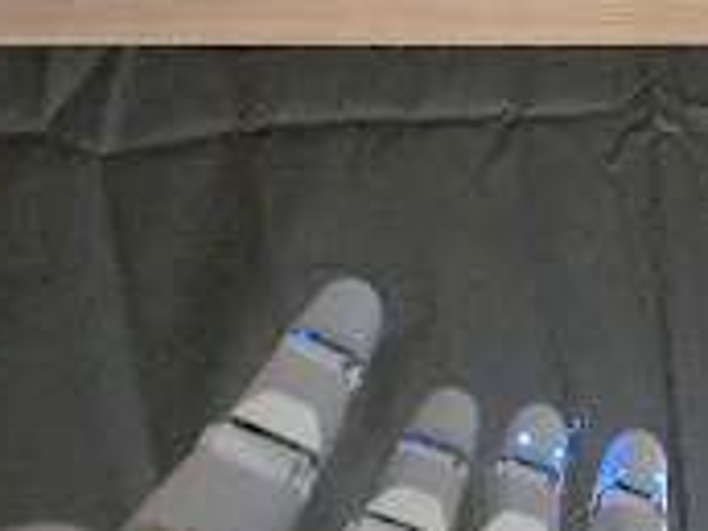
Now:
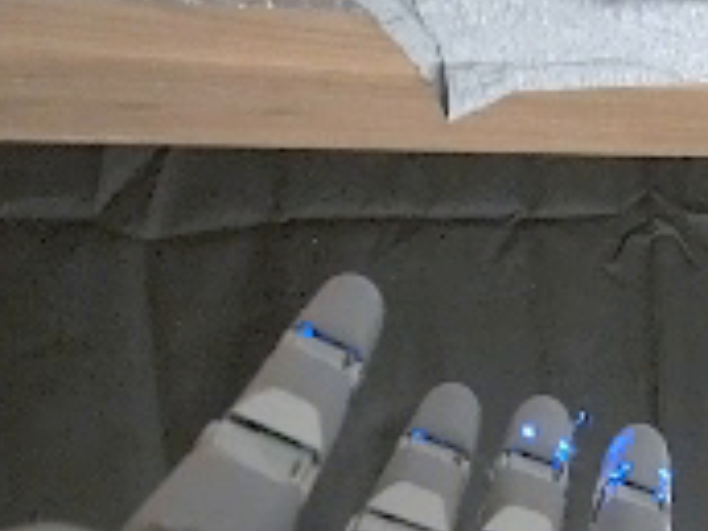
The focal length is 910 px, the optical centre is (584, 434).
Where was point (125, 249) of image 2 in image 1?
[79, 165]
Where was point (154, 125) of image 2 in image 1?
[102, 20]
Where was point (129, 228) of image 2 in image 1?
[82, 141]
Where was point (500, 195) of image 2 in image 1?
[487, 93]
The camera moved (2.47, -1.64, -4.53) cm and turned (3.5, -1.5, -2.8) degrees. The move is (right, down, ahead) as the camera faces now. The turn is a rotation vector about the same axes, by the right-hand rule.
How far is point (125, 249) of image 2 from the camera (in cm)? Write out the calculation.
Match in image 1: (79, 165)
Lens distortion: small, but non-square pixels can throw off triangulation
Depth by eye ≈ 66.9 cm
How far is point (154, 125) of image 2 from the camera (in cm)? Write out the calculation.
Match in image 1: (102, 20)
Lens distortion: small, but non-square pixels can throw off triangulation
Depth by eye ≈ 60.9 cm
